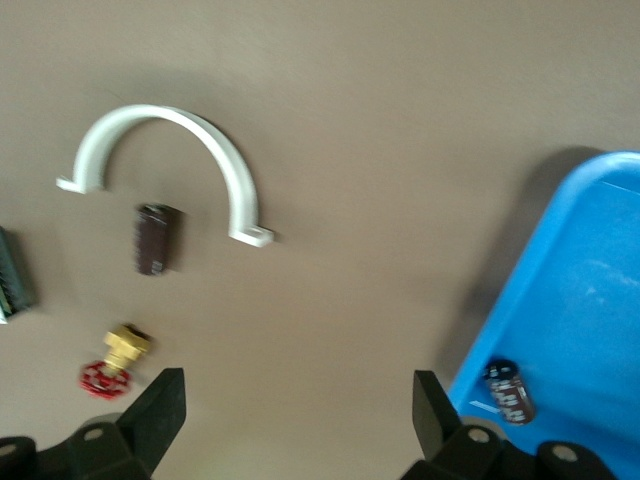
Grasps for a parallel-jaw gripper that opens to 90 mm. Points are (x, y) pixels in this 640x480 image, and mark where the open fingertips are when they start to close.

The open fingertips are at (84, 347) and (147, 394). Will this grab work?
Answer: Yes

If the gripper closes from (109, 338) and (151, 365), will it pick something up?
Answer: Yes

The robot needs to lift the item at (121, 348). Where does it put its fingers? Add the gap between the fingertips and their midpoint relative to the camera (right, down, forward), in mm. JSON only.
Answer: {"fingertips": [[97, 335], [140, 383]], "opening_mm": 70, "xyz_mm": [-221, 125, 417]}

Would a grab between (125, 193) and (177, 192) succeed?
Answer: No

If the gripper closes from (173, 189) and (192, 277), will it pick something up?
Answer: No

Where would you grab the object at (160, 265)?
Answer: [[138, 193], [162, 278]]

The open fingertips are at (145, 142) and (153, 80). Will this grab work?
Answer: Yes

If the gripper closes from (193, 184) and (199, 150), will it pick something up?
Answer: No

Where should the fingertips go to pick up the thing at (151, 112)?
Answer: [[176, 131], [180, 94]]

